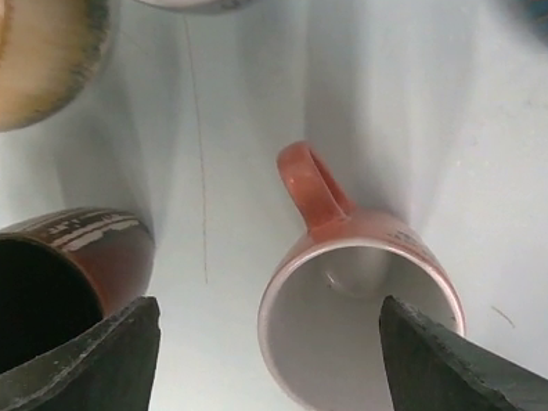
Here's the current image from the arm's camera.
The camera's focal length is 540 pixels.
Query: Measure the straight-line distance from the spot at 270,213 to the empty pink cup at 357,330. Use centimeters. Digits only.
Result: 6.9
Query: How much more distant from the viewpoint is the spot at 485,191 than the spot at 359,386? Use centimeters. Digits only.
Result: 4.9
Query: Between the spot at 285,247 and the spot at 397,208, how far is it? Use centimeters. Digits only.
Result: 5.7
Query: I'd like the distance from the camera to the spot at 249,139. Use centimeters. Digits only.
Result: 25.5
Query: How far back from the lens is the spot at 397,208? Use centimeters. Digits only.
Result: 25.2
